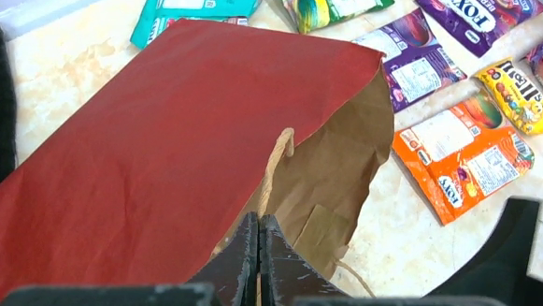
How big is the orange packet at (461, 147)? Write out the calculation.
Physical size ≈ 12.4 cm
Edge pixels: (438, 113), (491, 193)
Size in the image = sqrt((491 - 438)^2 + (193 - 113)^2) = 96 px
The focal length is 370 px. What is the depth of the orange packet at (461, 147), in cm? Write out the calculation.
Depth = focal length * physical size / size in the image = 370 * 12.4 / 96 = 47.8 cm
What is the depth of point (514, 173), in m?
0.476
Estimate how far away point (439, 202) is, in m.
0.469
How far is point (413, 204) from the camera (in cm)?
47.5
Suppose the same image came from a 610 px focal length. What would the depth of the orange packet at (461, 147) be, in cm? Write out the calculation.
Depth = focal length * physical size / size in the image = 610 * 12.4 / 96 = 78.8 cm
